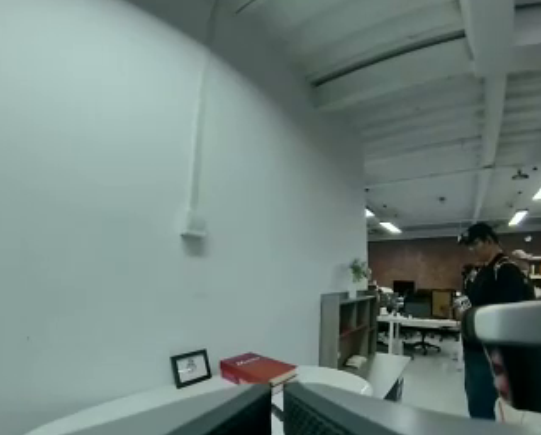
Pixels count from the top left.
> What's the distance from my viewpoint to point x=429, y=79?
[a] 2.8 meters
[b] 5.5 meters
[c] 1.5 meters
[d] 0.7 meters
c
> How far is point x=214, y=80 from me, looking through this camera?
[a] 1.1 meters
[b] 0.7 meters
a
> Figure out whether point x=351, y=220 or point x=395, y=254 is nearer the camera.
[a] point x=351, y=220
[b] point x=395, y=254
a
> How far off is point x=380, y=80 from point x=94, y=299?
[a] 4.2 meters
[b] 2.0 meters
b
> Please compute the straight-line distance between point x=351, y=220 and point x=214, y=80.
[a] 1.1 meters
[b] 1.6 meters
b
